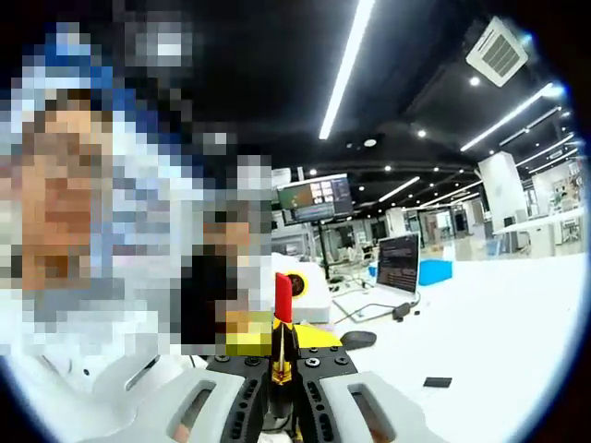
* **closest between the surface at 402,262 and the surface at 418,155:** surface at 402,262
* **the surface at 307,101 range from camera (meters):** 2.05
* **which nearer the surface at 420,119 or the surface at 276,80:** surface at 276,80
